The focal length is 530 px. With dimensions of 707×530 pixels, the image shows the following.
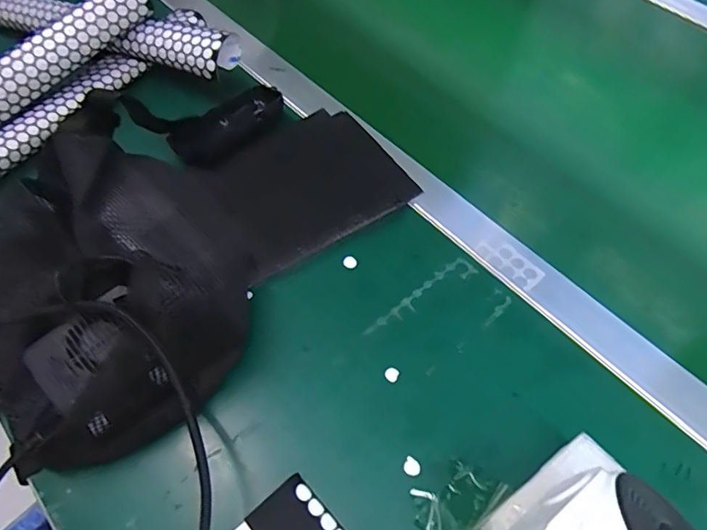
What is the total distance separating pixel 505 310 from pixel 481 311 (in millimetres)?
20

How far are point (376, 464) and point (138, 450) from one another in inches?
6.25

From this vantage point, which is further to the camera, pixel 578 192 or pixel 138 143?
pixel 578 192

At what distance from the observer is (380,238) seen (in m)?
0.44

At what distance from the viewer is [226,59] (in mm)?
488

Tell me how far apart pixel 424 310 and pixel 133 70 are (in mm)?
369

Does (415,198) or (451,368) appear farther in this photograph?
(415,198)

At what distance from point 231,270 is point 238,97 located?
21.1cm

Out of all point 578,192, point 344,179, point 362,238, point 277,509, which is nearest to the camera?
point 277,509

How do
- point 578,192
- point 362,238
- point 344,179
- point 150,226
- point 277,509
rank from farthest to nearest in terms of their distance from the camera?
point 578,192, point 344,179, point 362,238, point 150,226, point 277,509

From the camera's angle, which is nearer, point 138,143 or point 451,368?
point 451,368

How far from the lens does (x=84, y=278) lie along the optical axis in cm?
33.4

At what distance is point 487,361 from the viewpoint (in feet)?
1.27

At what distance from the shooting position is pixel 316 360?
382 millimetres

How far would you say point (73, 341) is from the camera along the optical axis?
31.9cm

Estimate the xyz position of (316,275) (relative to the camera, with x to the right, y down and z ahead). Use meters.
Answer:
(-0.030, 0.008, 0.418)

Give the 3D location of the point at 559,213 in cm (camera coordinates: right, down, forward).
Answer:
(59.4, -14.8, 155.2)

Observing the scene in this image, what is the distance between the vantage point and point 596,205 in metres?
1.50

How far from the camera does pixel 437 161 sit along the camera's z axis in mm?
1434

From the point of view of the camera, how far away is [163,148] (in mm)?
480

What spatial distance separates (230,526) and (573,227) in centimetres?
143.2

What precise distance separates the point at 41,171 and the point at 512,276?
0.39 m

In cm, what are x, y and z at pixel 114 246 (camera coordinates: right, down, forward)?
(-15.8, -1.3, 34.2)
